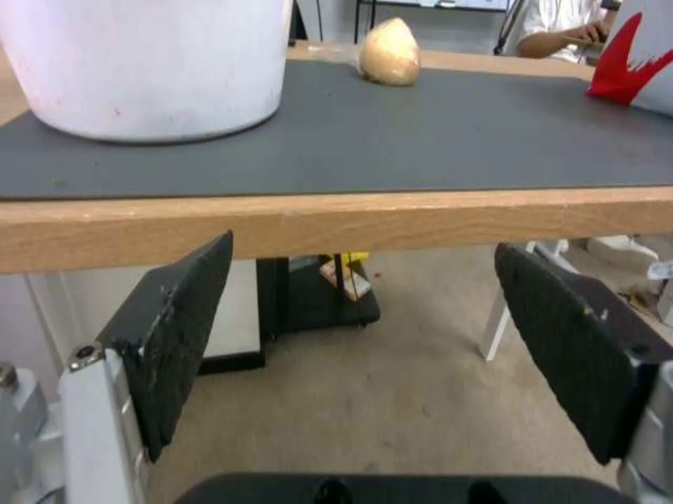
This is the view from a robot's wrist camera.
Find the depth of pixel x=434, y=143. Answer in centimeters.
Approximately 30.2 centimeters.
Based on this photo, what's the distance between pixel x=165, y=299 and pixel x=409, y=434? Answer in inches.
About 40.6 inches apart.
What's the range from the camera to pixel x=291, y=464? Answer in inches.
36.2 inches, roughly.
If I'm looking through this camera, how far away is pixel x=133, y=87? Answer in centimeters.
About 21.9 centimeters.
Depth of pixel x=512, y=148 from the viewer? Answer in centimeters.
It's about 31.2 centimeters away.
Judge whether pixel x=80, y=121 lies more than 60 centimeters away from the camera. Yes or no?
no
